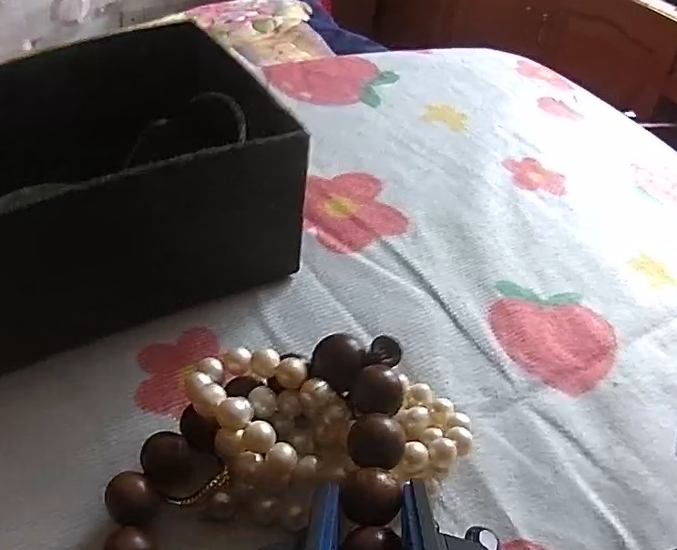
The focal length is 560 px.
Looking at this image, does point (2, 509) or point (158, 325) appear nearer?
point (2, 509)

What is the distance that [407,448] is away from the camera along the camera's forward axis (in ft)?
0.424

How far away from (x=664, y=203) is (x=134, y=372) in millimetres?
275

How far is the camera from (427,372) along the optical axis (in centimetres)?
16.9

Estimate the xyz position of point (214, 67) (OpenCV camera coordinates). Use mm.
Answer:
(-50, -85, 213)

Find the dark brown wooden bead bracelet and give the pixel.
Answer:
[374, 440]

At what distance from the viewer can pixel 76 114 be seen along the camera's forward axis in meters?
0.226

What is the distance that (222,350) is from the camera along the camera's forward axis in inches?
6.67

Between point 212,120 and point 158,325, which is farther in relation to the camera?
point 212,120

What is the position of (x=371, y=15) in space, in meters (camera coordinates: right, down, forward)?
(0.100, -0.907, 1.798)

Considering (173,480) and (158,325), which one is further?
(158,325)

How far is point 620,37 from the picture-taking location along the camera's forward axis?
3.747ft

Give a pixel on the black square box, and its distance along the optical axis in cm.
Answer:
(82, 276), 14.9 cm

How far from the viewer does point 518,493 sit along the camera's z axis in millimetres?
140

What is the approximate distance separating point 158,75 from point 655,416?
0.246m

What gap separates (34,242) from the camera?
0.435ft

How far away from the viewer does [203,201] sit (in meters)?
0.155

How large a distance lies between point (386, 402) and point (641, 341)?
12.0 centimetres

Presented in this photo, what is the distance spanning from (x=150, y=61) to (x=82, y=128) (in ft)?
0.140
